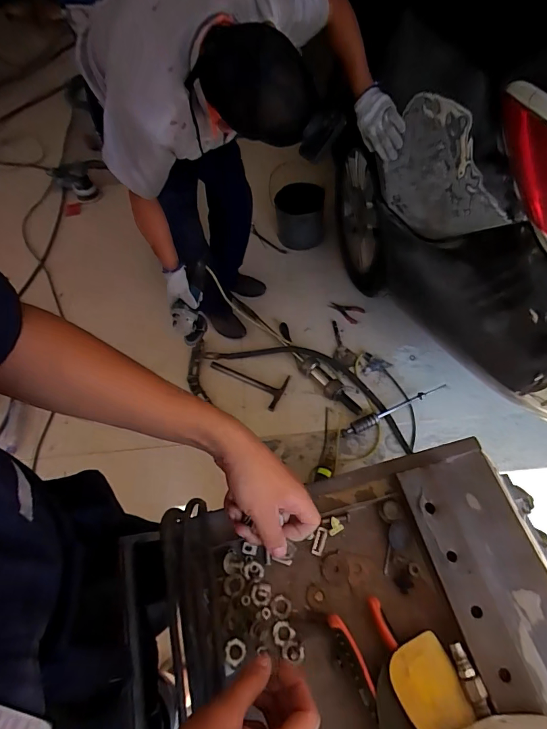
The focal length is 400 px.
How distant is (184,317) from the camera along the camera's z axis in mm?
1241

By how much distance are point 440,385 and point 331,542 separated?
1.188 meters

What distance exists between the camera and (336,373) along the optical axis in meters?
1.554

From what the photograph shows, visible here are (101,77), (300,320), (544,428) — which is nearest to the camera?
(101,77)

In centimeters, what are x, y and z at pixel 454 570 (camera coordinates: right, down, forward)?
(18.4, 20.9, 40.7)

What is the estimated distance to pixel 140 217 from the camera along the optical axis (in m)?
1.130

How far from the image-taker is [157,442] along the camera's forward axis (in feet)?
4.818

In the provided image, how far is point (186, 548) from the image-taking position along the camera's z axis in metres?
0.458

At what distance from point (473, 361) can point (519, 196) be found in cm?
49.8

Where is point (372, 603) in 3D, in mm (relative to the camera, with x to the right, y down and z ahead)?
(99, 239, 403)

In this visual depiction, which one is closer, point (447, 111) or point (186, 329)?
point (447, 111)

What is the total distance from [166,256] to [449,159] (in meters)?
0.801

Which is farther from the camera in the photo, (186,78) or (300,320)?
(300,320)

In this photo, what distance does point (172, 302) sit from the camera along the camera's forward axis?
1250mm

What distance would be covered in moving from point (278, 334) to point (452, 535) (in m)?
1.274

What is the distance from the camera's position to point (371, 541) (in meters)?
0.457

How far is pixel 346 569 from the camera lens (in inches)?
17.11

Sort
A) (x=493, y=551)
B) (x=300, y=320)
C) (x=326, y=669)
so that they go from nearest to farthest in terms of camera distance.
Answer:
1. (x=326, y=669)
2. (x=493, y=551)
3. (x=300, y=320)

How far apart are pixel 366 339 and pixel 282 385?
40.3cm

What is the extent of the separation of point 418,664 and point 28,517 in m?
0.359

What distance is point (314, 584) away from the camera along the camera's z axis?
1.420 feet

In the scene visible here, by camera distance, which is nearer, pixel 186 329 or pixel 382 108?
pixel 382 108

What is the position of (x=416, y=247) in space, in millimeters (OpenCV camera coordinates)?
(388, -318, 1091)
